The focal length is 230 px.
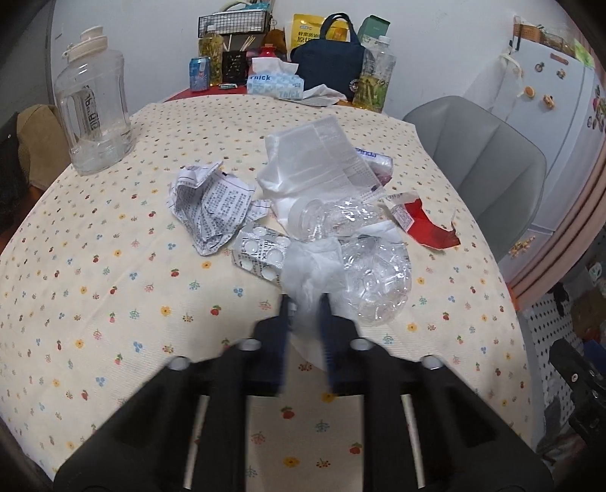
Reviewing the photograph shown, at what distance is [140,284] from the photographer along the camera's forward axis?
0.14 m

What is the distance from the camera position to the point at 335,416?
0.11 meters

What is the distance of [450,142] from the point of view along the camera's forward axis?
536 mm

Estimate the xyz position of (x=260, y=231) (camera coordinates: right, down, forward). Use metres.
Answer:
(-0.030, -0.008, 0.166)

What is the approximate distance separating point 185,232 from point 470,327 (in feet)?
0.86

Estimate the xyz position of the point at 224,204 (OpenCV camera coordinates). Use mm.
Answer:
(-59, -29, 167)

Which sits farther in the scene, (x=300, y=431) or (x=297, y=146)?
(x=297, y=146)

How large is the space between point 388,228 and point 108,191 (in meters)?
0.31

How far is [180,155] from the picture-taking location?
0.27m

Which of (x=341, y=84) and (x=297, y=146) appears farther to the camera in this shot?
(x=341, y=84)

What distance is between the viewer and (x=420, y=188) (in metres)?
0.29

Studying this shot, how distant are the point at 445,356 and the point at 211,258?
196mm

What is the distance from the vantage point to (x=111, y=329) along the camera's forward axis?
0.373 ft

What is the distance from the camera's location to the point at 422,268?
193mm

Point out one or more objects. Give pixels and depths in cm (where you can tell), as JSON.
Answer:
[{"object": "white plastic wrapper", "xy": [314, 166], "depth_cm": 17.0}, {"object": "tissue box", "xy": [274, 81], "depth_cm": 45.9}, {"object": "torn red carton", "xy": [424, 223], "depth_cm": 23.4}, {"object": "clear water jug", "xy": [94, 106]}, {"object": "crushed clear bottle", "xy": [378, 280]}, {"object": "white tissue", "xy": [311, 265], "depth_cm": 11.7}]

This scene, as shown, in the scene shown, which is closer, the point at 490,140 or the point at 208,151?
the point at 208,151

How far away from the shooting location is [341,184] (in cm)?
18.5

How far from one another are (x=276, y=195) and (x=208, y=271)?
0.09 meters
